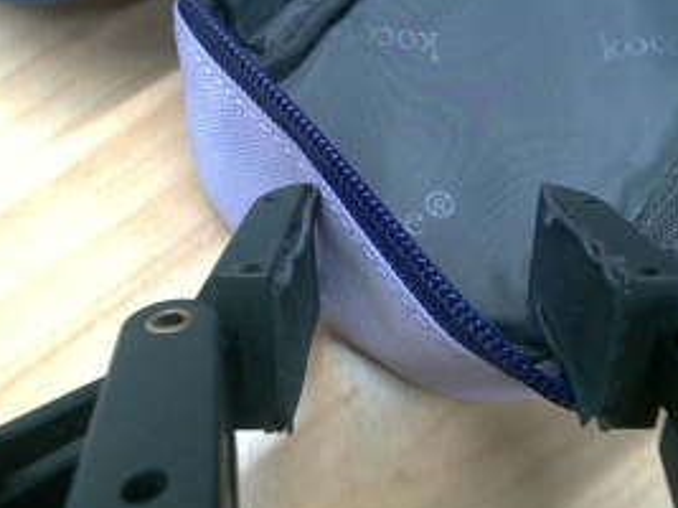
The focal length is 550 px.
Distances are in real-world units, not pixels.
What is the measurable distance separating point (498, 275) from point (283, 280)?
2.05 inches

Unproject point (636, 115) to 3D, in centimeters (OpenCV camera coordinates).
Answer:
(7.0, -3.3, 12.2)

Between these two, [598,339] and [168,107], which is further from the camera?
[168,107]

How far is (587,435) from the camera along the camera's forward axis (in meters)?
0.108

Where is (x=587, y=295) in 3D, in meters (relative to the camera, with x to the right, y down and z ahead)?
(0.037, 0.006, 0.078)

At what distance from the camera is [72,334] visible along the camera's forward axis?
122 mm

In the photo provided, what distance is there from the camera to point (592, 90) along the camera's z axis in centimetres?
12.6

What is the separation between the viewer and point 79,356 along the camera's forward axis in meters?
0.120

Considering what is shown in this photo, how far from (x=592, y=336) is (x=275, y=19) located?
0.099 m

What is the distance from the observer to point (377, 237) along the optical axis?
0.087 metres

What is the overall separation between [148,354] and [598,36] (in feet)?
0.414

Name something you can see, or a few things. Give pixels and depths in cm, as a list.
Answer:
- case (562, 87): 12.6 cm

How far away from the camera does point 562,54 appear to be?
129 mm

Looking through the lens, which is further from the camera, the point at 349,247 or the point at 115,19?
the point at 115,19

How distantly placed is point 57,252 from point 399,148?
0.079 m

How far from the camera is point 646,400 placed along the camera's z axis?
74 millimetres

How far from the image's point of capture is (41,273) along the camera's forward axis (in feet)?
0.415
